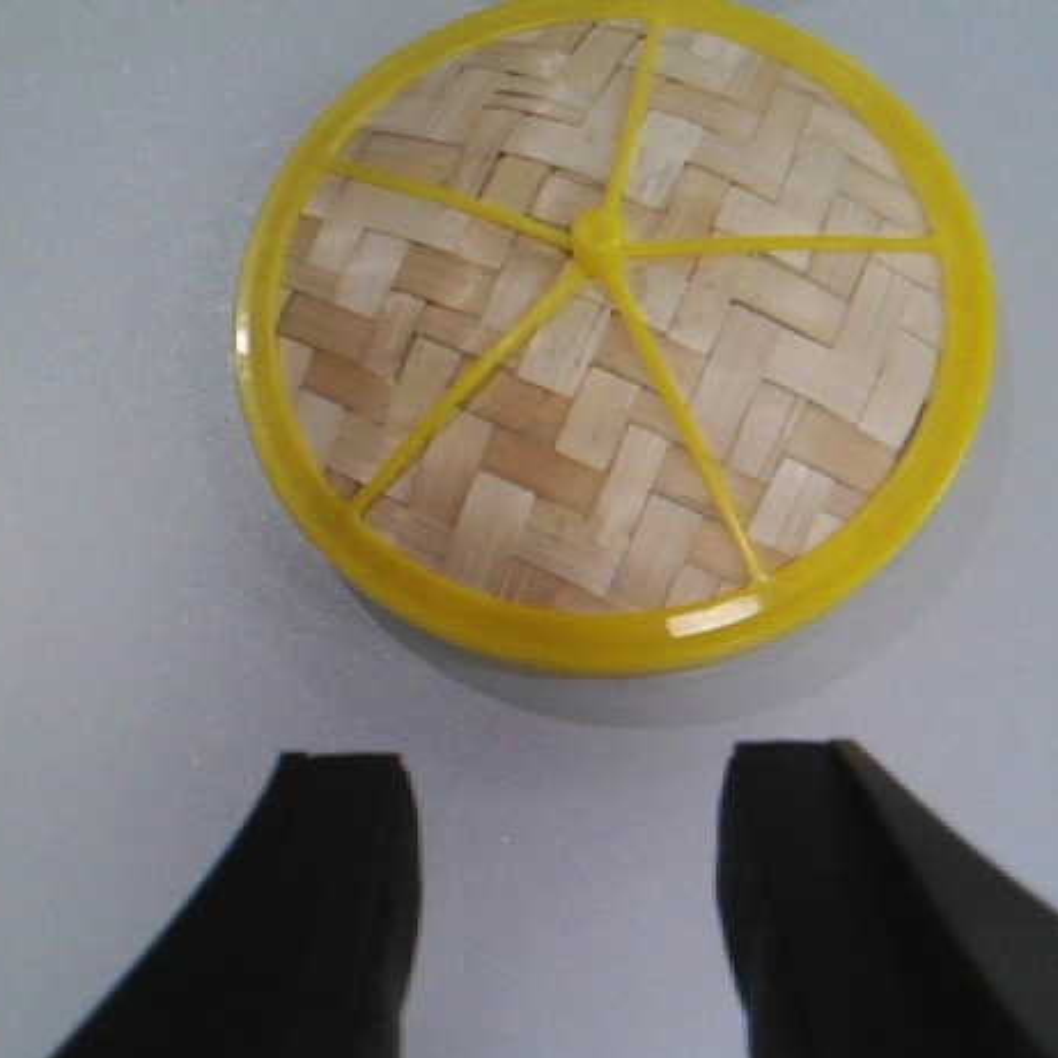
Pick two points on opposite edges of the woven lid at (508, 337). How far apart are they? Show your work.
Physical size ≈ 22.0 cm
Edge pixels: (239, 337), (990, 337)
Size in pixels = 990 - 239 = 751 px
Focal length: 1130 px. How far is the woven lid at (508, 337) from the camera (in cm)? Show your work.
Depth = focal length * physical size / size in pixels = 1130 * 22.0 / 751 = 33.1 cm
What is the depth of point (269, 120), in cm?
38.9
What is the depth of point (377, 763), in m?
0.105
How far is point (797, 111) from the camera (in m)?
0.345
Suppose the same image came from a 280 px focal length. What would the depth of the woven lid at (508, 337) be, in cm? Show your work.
Depth = focal length * physical size / size in pixels = 280 * 22.0 / 751 = 8.2 cm
